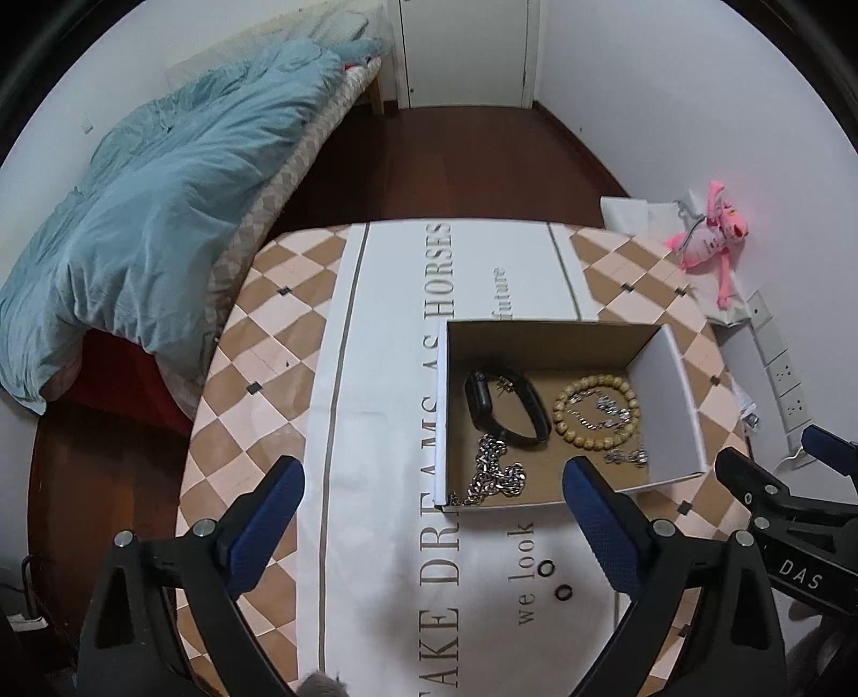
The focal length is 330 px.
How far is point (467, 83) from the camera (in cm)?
160.3
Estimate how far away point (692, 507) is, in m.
0.203
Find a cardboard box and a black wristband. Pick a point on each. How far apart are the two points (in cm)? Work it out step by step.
Cardboard box: at (555, 354), depth ≈ 25.1 cm
Black wristband: at (478, 395), depth ≈ 23.4 cm
Offset across the image ≈ 7.3 cm
Depth offset = 25.1 − 23.4 = 1.7 cm
Distance = √(offset across the image² + depth offset²) = √(7.3² + 1.7²) = 7.5 cm
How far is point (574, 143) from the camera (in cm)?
136.1
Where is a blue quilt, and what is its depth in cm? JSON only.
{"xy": [224, 139], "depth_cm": 36.3}
